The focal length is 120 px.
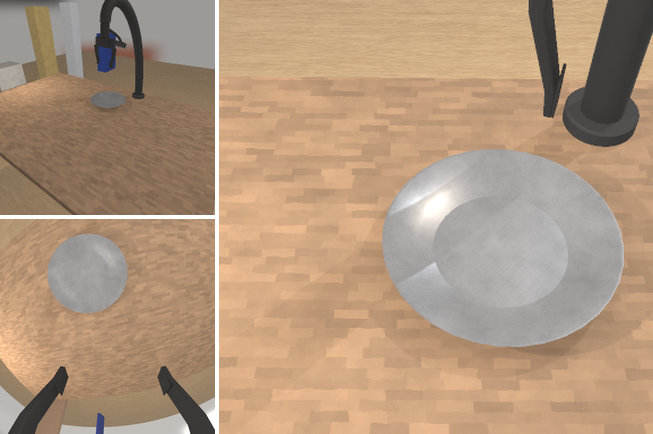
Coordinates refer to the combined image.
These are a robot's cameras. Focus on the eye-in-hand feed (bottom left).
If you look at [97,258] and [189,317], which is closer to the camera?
[97,258]

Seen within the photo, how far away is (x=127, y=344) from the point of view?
454 millimetres

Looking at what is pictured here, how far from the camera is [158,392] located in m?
1.992

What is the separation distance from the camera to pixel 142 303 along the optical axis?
0.376 meters

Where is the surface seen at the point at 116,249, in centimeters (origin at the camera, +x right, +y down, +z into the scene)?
(2.3, -21.2, 28.3)

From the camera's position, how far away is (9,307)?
1.307 feet

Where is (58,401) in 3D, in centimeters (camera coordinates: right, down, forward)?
(-82.4, 124.0, 161.3)

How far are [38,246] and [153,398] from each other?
9.350ft

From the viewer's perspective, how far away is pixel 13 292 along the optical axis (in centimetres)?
36.8

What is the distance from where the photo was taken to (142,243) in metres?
0.286

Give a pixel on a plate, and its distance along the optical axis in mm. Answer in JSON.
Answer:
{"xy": [87, 273], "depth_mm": 335}

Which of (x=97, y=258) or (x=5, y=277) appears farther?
(x=5, y=277)

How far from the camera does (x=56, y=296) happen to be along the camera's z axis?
0.352 meters

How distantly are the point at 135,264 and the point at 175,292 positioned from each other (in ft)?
0.540

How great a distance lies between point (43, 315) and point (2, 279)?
25.9 cm

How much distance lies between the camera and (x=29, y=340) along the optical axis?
0.474 m

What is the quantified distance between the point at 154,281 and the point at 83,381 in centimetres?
56.5
